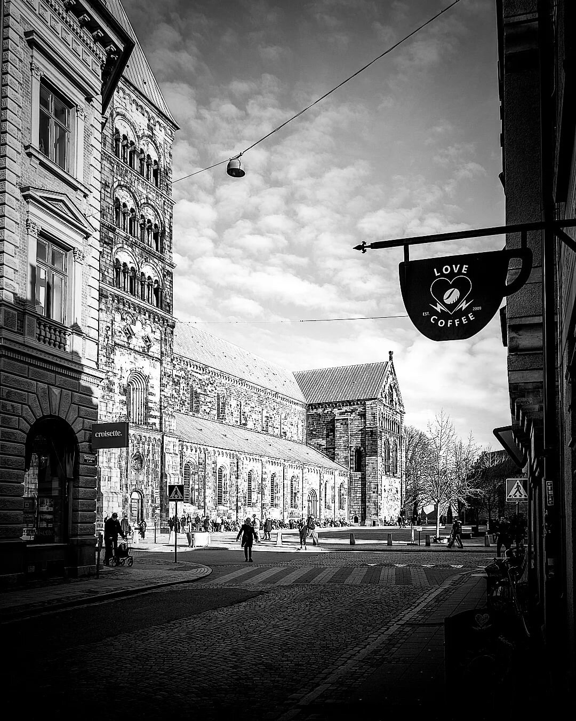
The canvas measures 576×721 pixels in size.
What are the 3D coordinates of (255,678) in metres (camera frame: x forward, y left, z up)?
(8.27, 0.36, -3.50)

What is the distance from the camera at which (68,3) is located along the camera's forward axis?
19938mm

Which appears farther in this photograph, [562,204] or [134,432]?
[134,432]

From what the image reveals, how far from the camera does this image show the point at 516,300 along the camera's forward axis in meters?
10.0

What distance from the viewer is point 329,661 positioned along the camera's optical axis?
9195 millimetres

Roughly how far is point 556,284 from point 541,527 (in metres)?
3.00

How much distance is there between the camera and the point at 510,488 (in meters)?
22.7

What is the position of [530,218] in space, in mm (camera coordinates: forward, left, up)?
(9766, -3169, 1847)

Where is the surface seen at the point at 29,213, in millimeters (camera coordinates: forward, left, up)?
(17781, 6151, 3490)

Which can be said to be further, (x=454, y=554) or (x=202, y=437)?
(x=202, y=437)

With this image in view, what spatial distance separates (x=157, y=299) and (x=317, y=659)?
39.7 m

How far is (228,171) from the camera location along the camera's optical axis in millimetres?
20750

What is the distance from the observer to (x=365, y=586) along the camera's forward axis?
742 inches

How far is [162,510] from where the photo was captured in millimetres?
46594

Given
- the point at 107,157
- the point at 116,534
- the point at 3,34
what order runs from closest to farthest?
the point at 3,34, the point at 116,534, the point at 107,157

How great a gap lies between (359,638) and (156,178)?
41.6 meters

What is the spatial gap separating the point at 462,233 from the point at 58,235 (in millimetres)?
15450

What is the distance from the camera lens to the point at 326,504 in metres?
79.2

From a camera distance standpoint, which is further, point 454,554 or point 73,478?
point 454,554

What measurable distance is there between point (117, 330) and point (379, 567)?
24.1 meters

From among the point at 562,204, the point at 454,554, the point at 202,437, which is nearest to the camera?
the point at 562,204

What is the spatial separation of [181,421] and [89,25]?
128 feet

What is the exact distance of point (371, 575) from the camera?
21891 mm
